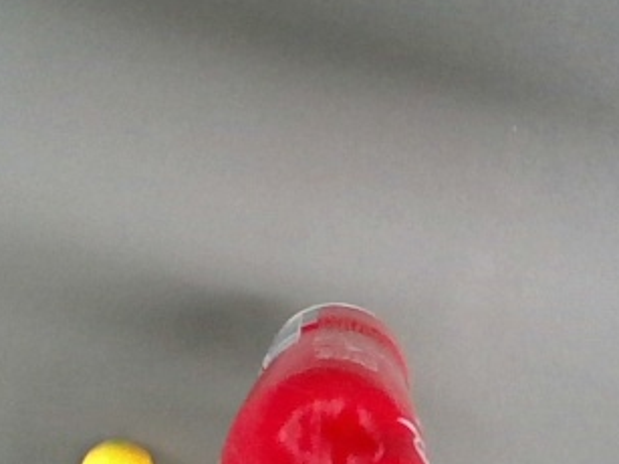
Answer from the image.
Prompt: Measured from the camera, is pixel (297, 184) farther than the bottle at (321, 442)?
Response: yes

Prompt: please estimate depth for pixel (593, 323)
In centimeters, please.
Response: 47.6 cm

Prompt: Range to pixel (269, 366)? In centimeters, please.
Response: 21.1 cm

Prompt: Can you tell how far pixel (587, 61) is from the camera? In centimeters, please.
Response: 46.3 cm

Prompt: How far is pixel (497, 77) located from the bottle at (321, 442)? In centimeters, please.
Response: 35.6 cm

